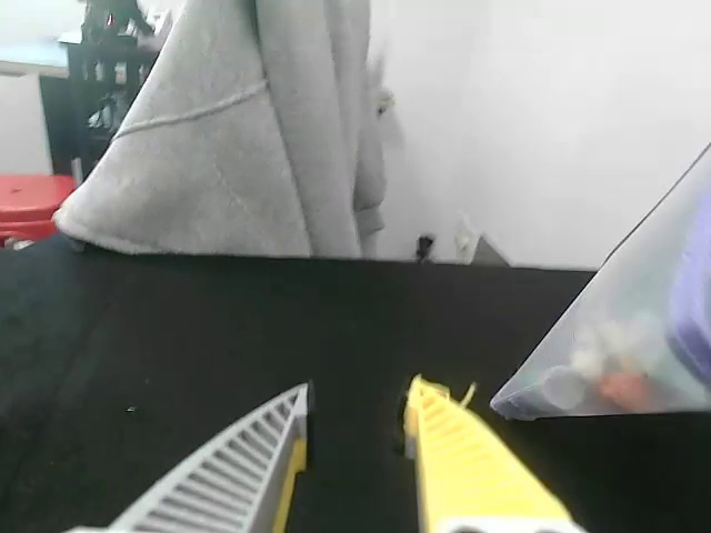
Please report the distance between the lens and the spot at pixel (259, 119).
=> 45.4 cm
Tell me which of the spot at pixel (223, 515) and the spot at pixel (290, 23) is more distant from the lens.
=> the spot at pixel (290, 23)
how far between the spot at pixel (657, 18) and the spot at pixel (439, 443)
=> 109.1 cm
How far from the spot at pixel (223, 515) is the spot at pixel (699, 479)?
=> 32.1 cm
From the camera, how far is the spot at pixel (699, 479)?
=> 29.2 cm
